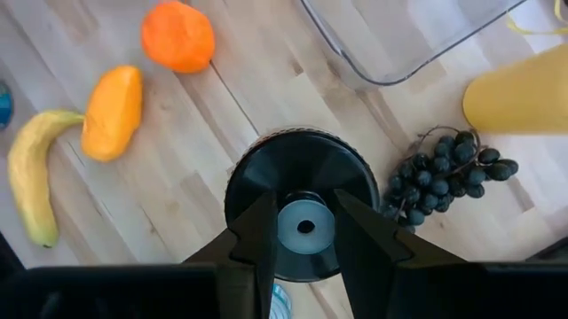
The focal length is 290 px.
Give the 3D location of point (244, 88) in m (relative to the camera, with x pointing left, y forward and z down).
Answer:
(0.044, 0.346, -0.083)

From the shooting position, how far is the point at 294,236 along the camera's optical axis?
98 mm

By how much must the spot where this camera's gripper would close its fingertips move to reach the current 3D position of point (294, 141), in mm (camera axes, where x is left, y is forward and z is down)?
(5, 9, -25)

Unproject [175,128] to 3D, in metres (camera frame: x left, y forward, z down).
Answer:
(0.131, 0.356, -0.035)

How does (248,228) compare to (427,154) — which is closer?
(248,228)

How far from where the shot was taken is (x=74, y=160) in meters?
0.370

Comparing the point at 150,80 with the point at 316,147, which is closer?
the point at 316,147

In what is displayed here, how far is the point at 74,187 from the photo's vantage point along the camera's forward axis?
0.372 metres

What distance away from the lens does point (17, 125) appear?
1.223ft

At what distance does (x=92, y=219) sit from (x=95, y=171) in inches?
2.49

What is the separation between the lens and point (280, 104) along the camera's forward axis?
0.344m

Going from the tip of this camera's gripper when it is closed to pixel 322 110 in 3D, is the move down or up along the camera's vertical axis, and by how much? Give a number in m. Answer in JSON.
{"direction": "up", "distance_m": 0.074}

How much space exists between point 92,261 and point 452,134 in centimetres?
47.6

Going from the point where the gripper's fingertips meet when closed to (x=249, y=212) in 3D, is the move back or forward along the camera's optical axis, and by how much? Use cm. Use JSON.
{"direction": "back", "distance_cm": 2.5}

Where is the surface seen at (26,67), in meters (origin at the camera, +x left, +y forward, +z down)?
(0.328, 0.367, -0.115)

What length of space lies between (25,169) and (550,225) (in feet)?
2.020

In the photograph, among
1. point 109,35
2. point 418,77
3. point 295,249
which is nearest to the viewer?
point 295,249

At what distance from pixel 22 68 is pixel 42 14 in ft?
0.241

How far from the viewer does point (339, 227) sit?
0.093 m

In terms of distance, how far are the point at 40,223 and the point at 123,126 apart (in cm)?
16.9

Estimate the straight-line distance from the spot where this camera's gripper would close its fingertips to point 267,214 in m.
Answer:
0.031

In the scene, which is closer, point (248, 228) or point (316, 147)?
point (248, 228)

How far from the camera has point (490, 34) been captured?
319 mm

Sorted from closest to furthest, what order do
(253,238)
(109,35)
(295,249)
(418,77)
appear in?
(253,238) < (295,249) < (418,77) < (109,35)

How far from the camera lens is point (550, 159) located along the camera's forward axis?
32.1 cm

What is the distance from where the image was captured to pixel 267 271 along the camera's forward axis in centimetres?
7.7

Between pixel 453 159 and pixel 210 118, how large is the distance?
0.898ft
